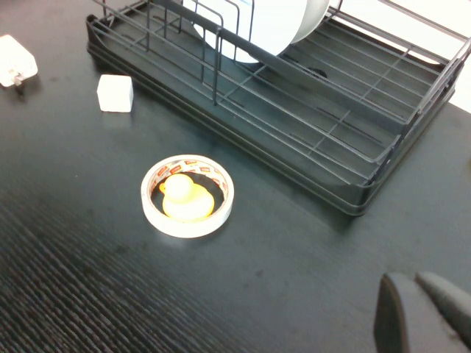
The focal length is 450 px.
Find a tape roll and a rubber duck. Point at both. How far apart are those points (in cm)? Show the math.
Tape roll: pixel (190, 163), depth ≈ 48.8 cm
Rubber duck: pixel (188, 202), depth ≈ 43.6 cm
Difference in the image plane ≈ 4.1 cm
Depth difference = 48.8 − 43.6 = 5.2 cm
Distance = √(difference in the image plane² + depth difference²) = √(4.1² + 5.2²) = 6.6 cm
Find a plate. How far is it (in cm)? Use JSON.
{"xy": [275, 23], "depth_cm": 58.1}
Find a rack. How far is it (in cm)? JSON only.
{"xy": [331, 112], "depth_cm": 56.8}
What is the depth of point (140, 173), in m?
0.485
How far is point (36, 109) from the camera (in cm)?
52.8
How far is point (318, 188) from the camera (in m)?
0.488
